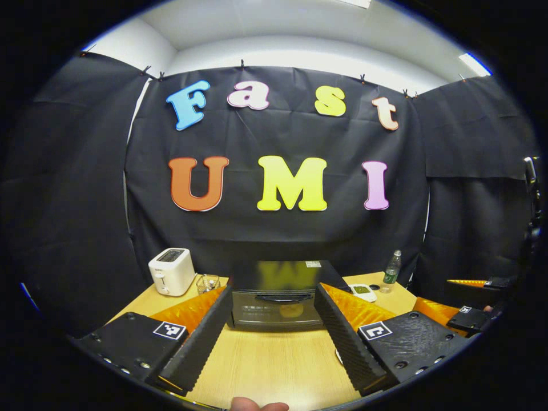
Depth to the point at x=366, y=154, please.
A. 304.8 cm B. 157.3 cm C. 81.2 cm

C.

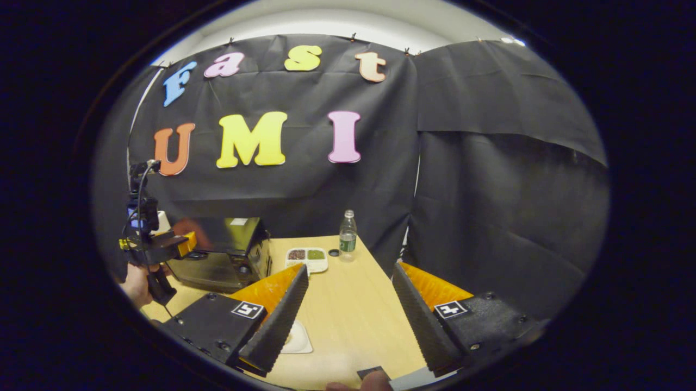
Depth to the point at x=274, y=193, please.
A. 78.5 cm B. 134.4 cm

A.

